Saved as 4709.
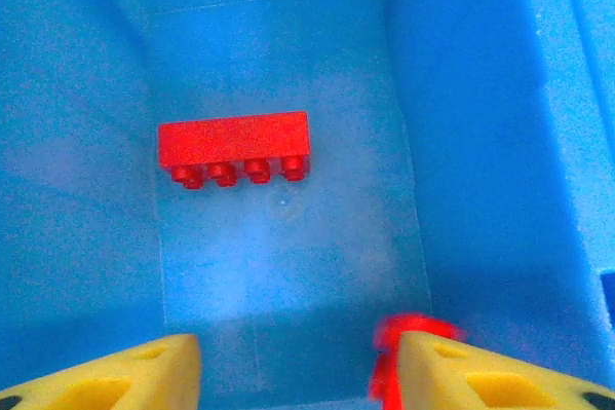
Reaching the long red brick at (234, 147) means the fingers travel 26 mm left, 20 mm up and 93 mm forward.
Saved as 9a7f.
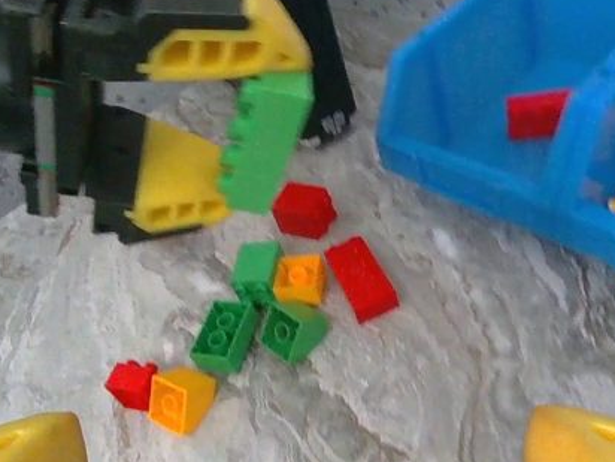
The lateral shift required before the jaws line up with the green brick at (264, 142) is 14 mm left.
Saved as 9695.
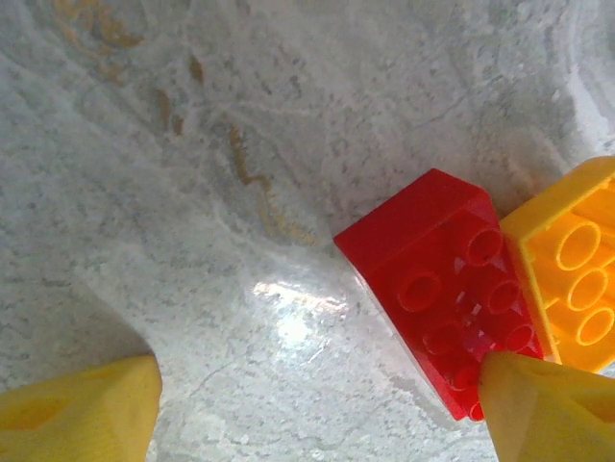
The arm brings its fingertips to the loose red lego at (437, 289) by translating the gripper 25 mm right, 26 mm up and 1 mm back.
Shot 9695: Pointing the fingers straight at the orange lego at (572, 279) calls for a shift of 62 mm right and 22 mm up.
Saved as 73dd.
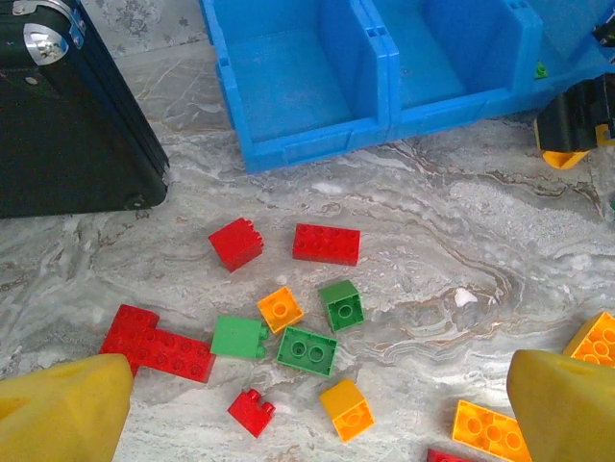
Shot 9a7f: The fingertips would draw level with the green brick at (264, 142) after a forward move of 146 mm.
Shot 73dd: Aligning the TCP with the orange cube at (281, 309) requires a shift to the left.
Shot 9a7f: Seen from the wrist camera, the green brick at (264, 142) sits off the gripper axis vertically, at 2 mm up.
